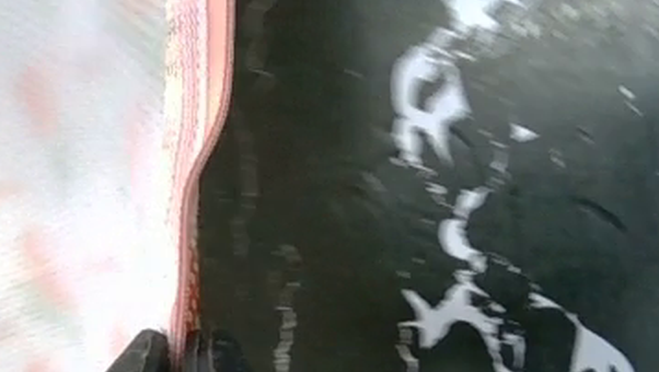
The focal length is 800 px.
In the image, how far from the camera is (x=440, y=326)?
0.20m

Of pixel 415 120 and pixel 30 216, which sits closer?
pixel 415 120

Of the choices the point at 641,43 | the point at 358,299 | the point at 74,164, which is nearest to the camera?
the point at 641,43

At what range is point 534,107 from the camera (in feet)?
0.60

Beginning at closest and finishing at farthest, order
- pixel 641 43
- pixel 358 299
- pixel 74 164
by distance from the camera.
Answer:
pixel 641 43, pixel 358 299, pixel 74 164

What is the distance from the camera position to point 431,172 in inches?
7.60

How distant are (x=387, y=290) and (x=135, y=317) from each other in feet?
0.25

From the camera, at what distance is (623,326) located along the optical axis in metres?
0.18

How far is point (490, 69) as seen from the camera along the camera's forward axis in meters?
0.19

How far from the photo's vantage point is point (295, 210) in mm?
207

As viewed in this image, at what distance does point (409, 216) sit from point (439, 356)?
0.04 m

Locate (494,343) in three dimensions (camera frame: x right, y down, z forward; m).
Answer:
(0.038, 0.037, 0.192)

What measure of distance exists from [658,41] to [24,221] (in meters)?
0.18

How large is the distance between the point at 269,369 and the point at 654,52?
11.8 centimetres

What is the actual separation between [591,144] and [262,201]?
80 millimetres

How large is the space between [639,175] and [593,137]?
12 mm

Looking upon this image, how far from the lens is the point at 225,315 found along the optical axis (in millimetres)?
217

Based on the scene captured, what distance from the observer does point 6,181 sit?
0.24 m

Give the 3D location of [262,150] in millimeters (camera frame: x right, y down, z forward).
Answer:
(-18, -9, 208)

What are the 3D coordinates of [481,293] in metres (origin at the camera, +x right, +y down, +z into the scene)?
(0.035, 0.026, 0.192)

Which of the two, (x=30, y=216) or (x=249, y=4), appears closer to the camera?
(x=249, y=4)

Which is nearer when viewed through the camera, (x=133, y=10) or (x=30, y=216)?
(x=133, y=10)

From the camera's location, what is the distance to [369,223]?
20.0cm
